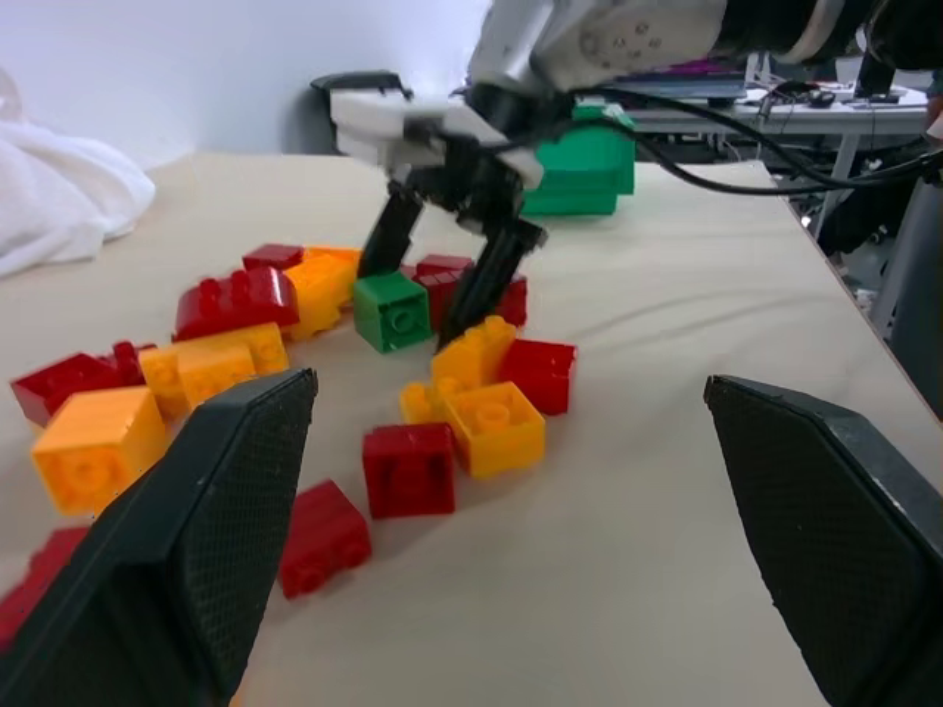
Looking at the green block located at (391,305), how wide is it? About 4.3 centimeters
